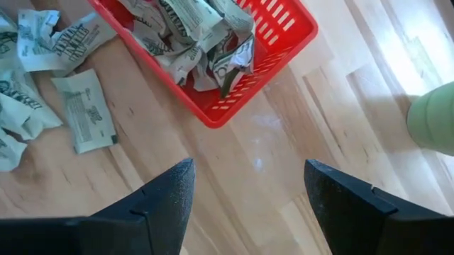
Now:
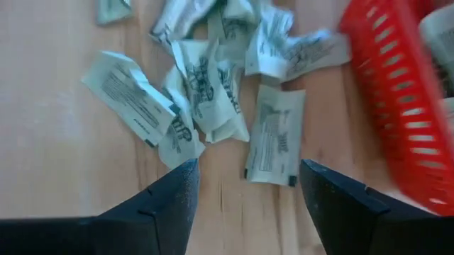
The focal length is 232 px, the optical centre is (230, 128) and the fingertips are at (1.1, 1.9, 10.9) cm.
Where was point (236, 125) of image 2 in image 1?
[39, 118]
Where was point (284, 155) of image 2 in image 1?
[100, 123]
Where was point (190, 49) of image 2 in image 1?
out of view
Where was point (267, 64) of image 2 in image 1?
[33, 63]
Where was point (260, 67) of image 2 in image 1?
[25, 68]
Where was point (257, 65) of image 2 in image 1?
[22, 67]
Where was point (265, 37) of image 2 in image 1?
[30, 40]
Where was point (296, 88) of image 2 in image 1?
[84, 69]
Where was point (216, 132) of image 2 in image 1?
[29, 129]
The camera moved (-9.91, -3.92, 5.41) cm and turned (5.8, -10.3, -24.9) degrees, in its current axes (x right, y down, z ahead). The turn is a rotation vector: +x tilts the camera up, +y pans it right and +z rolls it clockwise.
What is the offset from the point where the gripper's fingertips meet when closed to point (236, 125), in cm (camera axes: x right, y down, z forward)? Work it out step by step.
Same point in image 1: (39, 118)
Lens distortion: small
Corrected for the turn = (39, 118) rotated by (-5.8, 10.3, 24.9) degrees = (115, 79)
Disparity in x = 115 - 236 = -121 px
Pixels from centre = 115 - 230 = -115 px
Depth = (focal length * move right - pixels from centre * move ahead) / disparity = (232 * (-9.91) - (-115) * 5.41) / (-121) = (-2299.12 - (-622.15)) / (-121) = -1676.97 / (-121) = 13.9 cm
Right of the camera = (x - centre x) * depth / focal length = (236 - 230) * 13.9 / 232 = 0.4 cm
Down from the camera = (y - centre y) * depth / focal length = (125 - 128) * 13.9 / 232 = -0.2 cm
Offset = (right, down, depth) - fingertips = (0.4, -0.2, 13.9) - (1.1, 1.9, 10.9) = (-0.7, -2.1, 3.0) cm
If I closed now, would that point be between the fingertips? no
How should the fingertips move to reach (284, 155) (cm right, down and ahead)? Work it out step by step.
Same point in image 1: (100, 123)
Lens distortion: small
Corrected for the turn = (100, 123) rotated by (-5.8, 10.3, 24.9) degrees = (158, 104)
Disparity in x = 158 - 284 = -126 px
Pixels from centre = 158 - 230 = -72 px
Depth = (focal length * move right - pixels from centre * move ahead) / disparity = (232 * (-9.91) - (-72) * 5.41) / (-126) = (-2299.12 - (-389.52)) / (-126) = -1909.6 / (-126) = 15.2 cm
Right of the camera = (x - centre x) * depth / focal length = (284 - 230) * 15.2 / 232 = 3.5 cm
Down from the camera = (y - centre y) * depth / focal length = (155 - 128) * 15.2 / 232 = 1.8 cm
Offset = (right, down, depth) - fingertips = (3.5, 1.8, 15.2) - (1.1, 1.9, 10.9) = (2.4, -0.1, 4.3) cm
If I closed now, would that point be between the fingertips? no
